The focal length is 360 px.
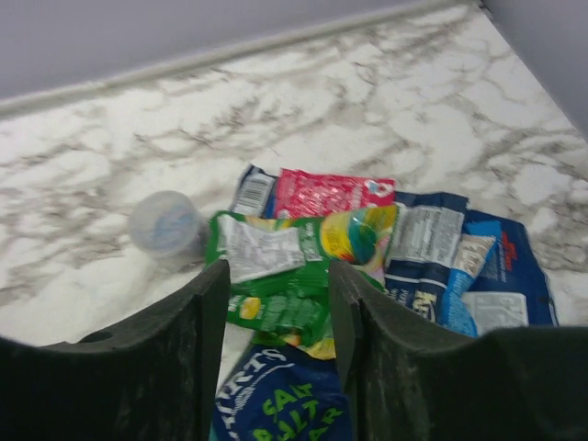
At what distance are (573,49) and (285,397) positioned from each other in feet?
1.51

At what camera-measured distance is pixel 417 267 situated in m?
0.28

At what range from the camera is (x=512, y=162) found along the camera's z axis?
36.0cm

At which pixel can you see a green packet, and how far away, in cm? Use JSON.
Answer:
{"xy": [276, 266], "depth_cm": 26.4}

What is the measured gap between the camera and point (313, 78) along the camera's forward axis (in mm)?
433

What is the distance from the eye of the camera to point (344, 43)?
45.6cm

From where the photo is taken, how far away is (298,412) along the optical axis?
0.20 m

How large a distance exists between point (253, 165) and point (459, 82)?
26.0 centimetres

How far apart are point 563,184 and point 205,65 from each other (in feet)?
1.39

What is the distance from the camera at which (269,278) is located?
258mm

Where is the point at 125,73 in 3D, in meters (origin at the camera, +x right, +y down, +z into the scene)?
(-0.223, -0.194, 0.468)

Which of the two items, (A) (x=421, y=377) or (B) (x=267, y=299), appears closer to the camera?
(A) (x=421, y=377)

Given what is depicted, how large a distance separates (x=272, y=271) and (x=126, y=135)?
0.28 m

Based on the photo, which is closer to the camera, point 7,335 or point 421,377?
point 421,377

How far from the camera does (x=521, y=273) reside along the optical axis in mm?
289

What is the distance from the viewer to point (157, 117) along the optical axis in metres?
0.43

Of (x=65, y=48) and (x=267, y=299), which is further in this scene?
(x=65, y=48)

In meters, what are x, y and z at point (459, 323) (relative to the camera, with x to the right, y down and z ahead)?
(0.120, 0.074, 0.264)
